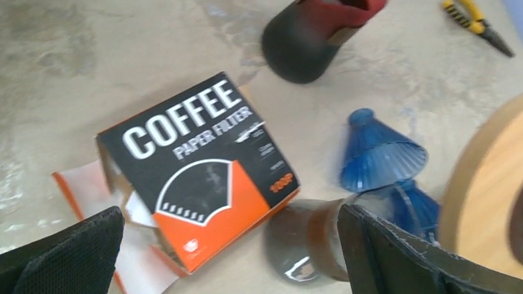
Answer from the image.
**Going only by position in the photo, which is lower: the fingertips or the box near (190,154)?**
The fingertips are lower in the photo.

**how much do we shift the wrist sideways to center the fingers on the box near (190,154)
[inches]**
I'd say 1.9 inches left.

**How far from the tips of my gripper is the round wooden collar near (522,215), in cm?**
The fingertips are 13.1 centimeters from the round wooden collar near (522,215).

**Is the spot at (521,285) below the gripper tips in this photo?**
Yes.

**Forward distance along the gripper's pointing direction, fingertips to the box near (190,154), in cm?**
Approx. 12.0 centimeters.

